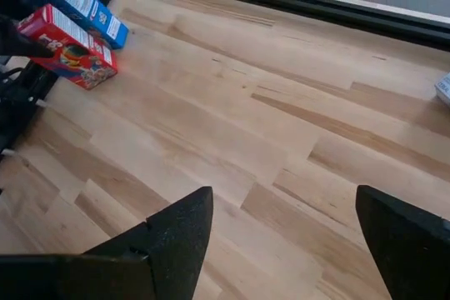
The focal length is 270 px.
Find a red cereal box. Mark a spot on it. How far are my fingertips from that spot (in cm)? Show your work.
Where the fingertips would meet: at (288, 197), depth ≈ 10.9 cm
Red cereal box: at (82, 62), depth ≈ 43.5 cm
Forward = object depth − fingertip depth = 43.5 − 10.9 = 32.6 cm
Right of the fingertips ≈ -30.3 cm
Down from the fingertips ≈ -16.3 cm
Distance = √(forward² + right² + down²) = √(32.6² + (-30.3)² + (-16.3)²) = 47.4 cm
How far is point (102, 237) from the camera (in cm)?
38.7
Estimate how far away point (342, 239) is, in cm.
28.9
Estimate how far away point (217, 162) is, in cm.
36.3
